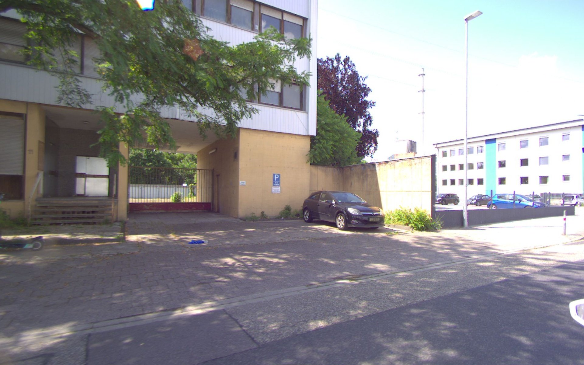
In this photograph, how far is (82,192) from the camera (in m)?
15.2

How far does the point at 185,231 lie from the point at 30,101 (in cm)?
707

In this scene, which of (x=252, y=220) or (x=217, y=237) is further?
(x=252, y=220)

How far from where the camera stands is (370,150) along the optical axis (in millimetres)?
31162

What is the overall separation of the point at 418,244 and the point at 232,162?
928cm

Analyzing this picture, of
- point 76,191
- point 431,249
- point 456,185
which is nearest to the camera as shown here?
point 431,249

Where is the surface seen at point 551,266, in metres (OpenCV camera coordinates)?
(5.61, 1.71, 6.53)

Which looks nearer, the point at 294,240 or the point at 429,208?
the point at 294,240

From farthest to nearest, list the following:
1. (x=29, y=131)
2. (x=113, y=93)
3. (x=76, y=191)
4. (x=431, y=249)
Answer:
1. (x=76, y=191)
2. (x=29, y=131)
3. (x=431, y=249)
4. (x=113, y=93)

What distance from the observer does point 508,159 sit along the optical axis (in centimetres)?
5375

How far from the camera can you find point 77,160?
1511 cm

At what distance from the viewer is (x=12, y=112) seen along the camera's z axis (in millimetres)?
10356

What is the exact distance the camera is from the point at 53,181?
1449 cm

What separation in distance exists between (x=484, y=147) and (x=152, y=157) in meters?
74.8

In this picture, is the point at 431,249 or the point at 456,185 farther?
the point at 456,185

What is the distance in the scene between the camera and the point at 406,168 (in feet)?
42.1

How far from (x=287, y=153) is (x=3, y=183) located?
1103 cm

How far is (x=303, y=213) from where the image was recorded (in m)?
13.5

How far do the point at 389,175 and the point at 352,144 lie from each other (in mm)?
5684

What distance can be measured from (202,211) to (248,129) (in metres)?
6.03

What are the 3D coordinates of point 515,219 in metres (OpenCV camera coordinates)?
(11.88, 1.78, 16.10)

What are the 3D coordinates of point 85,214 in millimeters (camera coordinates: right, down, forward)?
(-7353, 1006, 10569)

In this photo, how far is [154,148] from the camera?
6.41 metres
